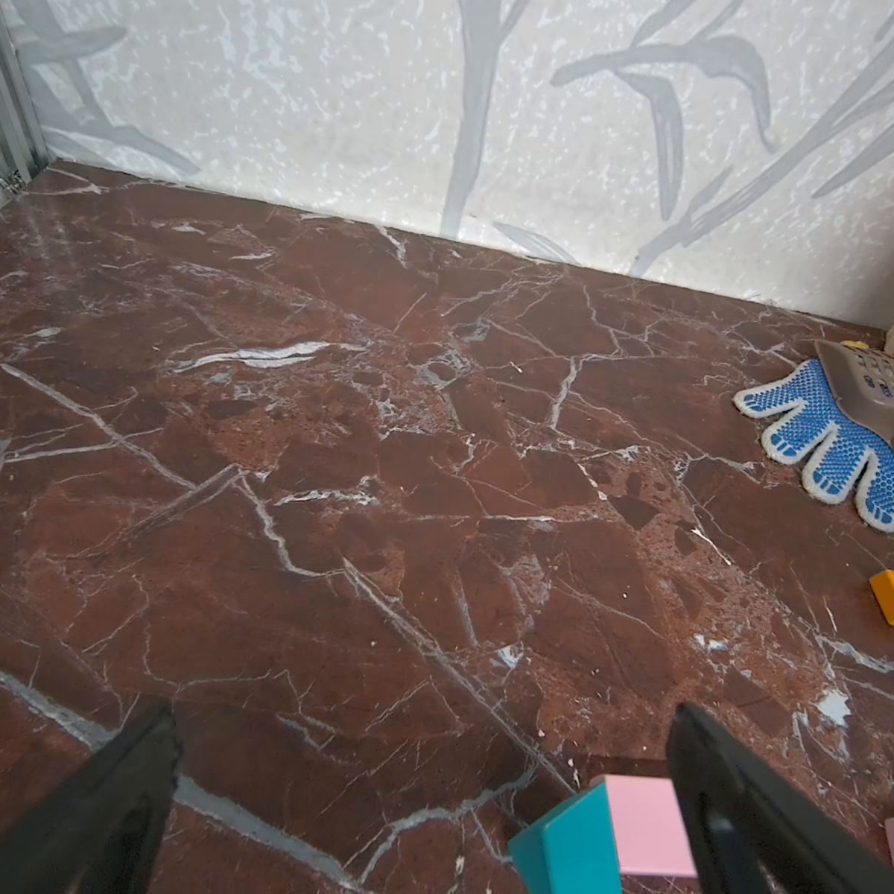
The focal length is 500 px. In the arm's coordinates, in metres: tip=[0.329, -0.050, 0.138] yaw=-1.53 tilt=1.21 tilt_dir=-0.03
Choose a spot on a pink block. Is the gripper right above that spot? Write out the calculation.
Pink block: at (643, 820)
Where the gripper would land: (356, 835)
Gap right in the image ≈ 0.110 m
Gap up in the image ≈ 0.005 m
Image right, in the arm's axes = (cos(yaw), sin(yaw)) = (cos(-1.53), sin(-1.53)) = (0.041, -0.999)
Image up, in the arm's axes = (-sin(yaw), cos(yaw)) = (0.999, 0.041)
Move = gap right × image right + gap up × image up = 0.110 × (0.041, -0.999) + 0.005 × (0.999, 0.041) = (0.010, -0.110) m
Target = tip + move = (0.329, -0.050) + (0.010, -0.110) = (0.339, -0.160) m
Distance to move = √(0.010² + (-0.110)²) = 0.110 m
Lined up (within 0.02 m)? 0.110 ≥ 0.02, so no
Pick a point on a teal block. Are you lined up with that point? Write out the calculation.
Teal block: at (562, 844)
Where the gripper would land: (356, 835)
Gap right in the image ≈ 0.068 m
Gap up in the image ≈ -0.005 m
Image right, in the arm's axes = (cos(yaw), sin(yaw)) = (cos(-1.53), sin(-1.53)) = (0.041, -0.999)
Image up, in the arm's axes = (-sin(yaw), cos(yaw)) = (0.999, 0.041)
Move = gap right × image right + gap up × image up = 0.068 × (0.041, -0.999) + (-0.005) × (0.999, 0.041) = (-0.002, -0.068) m
Target = tip + move = (0.329, -0.050) + (-0.002, -0.068) = (0.327, -0.118) m
Distance to move = √((-0.002)² + (-0.068)²) = 0.068 m
Lined up (within 0.02 m)? 0.068 ≥ 0.02, so no
